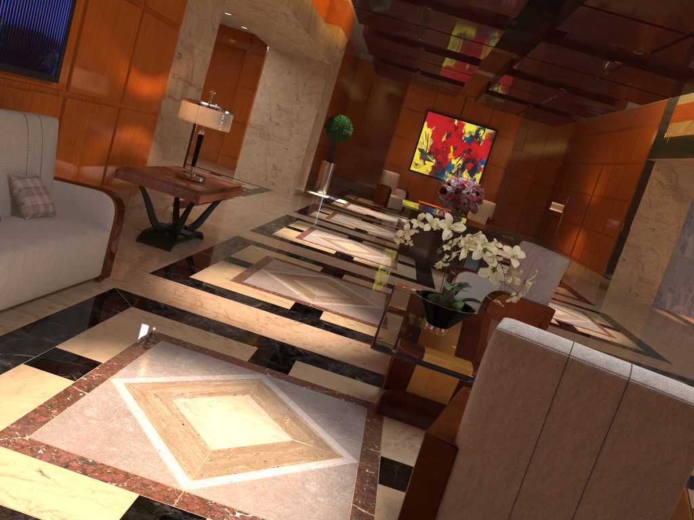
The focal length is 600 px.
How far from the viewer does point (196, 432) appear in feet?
8.04

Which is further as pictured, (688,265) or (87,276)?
(688,265)

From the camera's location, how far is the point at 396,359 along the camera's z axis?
3093 millimetres

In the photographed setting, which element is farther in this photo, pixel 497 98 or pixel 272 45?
pixel 497 98

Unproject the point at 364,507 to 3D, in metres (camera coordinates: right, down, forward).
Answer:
(0.07, 1.03, 2.28)

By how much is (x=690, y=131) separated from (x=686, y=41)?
518 cm

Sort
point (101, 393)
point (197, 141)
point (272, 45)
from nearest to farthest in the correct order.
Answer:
point (101, 393), point (197, 141), point (272, 45)

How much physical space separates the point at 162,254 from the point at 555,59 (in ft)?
20.5

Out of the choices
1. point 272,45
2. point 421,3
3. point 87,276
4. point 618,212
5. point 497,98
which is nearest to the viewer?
point 87,276

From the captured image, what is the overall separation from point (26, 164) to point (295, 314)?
202 centimetres

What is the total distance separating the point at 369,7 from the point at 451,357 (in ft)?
23.3

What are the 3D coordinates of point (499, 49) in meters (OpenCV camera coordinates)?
(3.25, -3.98, 12.81)

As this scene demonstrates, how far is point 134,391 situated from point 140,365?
0.27 meters

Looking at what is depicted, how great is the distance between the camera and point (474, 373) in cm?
266

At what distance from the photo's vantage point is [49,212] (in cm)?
341

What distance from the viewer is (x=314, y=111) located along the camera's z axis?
12.2 metres

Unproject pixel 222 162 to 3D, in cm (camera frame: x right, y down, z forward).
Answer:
(-287, -170, 1385)

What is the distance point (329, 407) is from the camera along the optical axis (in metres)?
3.04

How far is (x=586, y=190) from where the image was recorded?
15201mm

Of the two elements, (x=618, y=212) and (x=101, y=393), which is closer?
(x=101, y=393)

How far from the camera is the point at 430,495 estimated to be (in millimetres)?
1741

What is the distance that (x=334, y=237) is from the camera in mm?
8482

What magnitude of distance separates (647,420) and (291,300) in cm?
347
